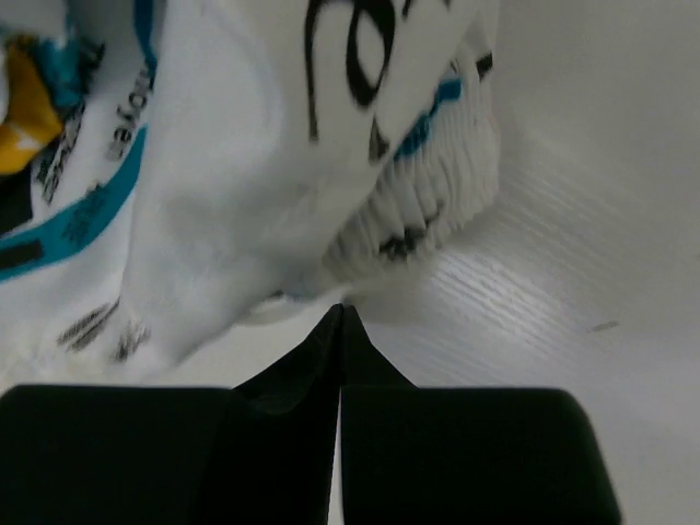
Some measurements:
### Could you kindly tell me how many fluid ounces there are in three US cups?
There are 24 US fluid ounces in three US cups.

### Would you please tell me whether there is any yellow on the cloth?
Yes, there is a patch of yellow on the cloth.

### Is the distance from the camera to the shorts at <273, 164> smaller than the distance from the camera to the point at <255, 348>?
Yes.

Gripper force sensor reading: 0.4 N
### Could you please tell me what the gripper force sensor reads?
The gripper force sensor reads 0.4 N.

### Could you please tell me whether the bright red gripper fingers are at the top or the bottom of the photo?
Bottom, but they're black, not red.

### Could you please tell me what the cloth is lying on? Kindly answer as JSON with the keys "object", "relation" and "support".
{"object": "cloth", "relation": "on", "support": "pale, smooth surface"}

